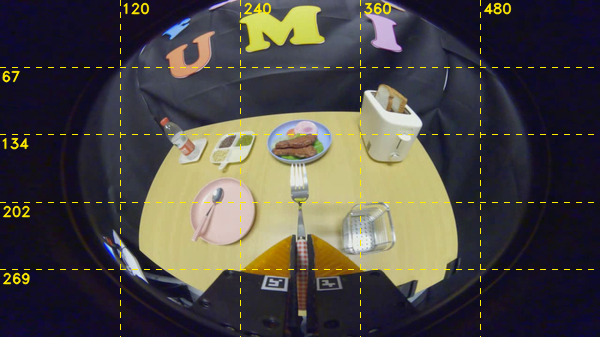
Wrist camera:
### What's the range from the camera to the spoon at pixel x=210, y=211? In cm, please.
Approximately 35.3 cm

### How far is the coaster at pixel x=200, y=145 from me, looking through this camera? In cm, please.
Approximately 53.2 cm

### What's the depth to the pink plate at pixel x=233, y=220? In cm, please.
Approximately 33.8 cm

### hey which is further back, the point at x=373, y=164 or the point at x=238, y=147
The point at x=238, y=147

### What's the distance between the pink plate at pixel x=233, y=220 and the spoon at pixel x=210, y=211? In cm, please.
Approximately 9.0 cm

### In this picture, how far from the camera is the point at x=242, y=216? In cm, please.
Approximately 34.3 cm

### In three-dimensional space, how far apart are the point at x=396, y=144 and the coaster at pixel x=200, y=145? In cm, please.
Approximately 72.5 cm

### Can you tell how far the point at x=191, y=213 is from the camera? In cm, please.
Approximately 32.2 cm

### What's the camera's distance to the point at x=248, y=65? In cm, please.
Approximately 48.0 cm

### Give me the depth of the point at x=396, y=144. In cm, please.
Approximately 34.9 cm

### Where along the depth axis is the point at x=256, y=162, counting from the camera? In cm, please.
Approximately 46.6 cm

